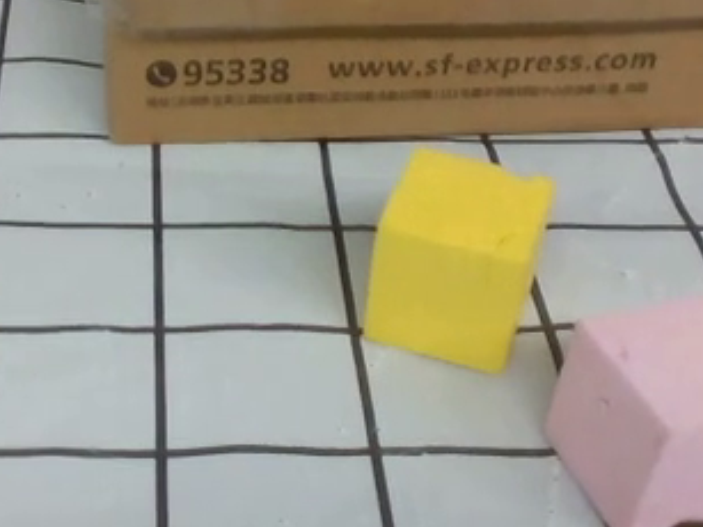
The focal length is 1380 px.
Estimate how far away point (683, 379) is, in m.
0.28
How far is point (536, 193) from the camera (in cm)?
32.0
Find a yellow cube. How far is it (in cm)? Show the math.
Location: (456, 257)
Endpoints: (428, 355), (479, 160)
Size in pixels = √((479 − 428)² + (355 − 160)²) = 202 px
Actual size ≈ 4.8 cm
Depth = focal length × actual size ÷ size in pixels = 1380 × 4.8 ÷ 202 = 32.8 cm
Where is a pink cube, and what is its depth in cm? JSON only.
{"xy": [674, 413], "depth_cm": 27.0}
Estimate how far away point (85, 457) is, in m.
0.30
